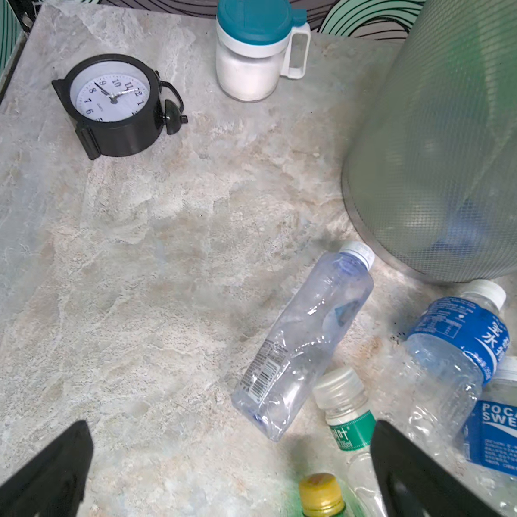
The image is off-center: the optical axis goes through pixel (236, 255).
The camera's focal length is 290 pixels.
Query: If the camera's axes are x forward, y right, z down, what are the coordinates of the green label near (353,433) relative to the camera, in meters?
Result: (0.222, 0.094, 0.120)
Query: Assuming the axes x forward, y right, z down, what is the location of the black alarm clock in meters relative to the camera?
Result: (0.330, -0.139, -0.186)
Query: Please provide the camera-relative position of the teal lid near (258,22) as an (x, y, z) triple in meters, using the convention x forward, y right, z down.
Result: (0.309, 0.029, -0.242)
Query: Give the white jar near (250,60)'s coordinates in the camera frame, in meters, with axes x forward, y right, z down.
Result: (0.329, 0.021, -0.217)
